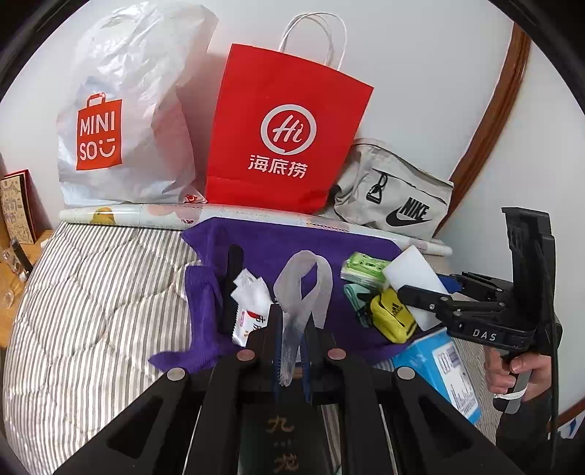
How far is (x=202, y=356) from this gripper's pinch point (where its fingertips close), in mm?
99

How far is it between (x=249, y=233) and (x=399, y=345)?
0.254 metres

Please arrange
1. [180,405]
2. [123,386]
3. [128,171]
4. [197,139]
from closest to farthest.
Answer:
[180,405], [123,386], [128,171], [197,139]

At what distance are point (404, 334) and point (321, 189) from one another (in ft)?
0.920

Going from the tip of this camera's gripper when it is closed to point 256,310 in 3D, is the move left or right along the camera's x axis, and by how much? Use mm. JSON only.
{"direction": "left", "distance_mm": 35}

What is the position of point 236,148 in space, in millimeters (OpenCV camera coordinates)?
(-81, -161, 313)

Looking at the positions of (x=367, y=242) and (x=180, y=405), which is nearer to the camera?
(x=180, y=405)

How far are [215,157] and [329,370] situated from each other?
339 mm

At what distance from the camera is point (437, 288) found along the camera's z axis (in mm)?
186

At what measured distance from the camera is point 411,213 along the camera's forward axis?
43.1cm

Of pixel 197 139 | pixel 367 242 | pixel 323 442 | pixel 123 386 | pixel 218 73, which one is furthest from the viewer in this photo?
pixel 367 242

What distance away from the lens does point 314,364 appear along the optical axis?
0.236 feet

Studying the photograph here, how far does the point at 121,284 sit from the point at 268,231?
0.720 ft

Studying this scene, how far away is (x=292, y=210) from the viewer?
1.364 feet

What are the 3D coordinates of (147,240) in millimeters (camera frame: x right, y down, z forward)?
(-204, -17, 277)

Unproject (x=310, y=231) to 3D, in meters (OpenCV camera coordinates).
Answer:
(0.034, -0.034, 0.349)

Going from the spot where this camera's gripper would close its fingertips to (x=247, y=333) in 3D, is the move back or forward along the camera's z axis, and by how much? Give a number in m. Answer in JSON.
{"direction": "forward", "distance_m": 0.093}

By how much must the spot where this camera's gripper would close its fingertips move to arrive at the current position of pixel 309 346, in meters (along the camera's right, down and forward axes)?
(0.008, 0.002, -0.047)

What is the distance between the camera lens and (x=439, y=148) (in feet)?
1.614

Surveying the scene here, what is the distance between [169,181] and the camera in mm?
287

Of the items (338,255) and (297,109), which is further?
(338,255)

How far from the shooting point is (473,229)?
0.538 meters

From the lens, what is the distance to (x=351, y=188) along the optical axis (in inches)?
16.62

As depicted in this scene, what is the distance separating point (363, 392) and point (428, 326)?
16.7cm

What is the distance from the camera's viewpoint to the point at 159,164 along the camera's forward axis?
9.98 inches

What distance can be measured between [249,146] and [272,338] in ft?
1.004

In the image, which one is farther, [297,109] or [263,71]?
[297,109]
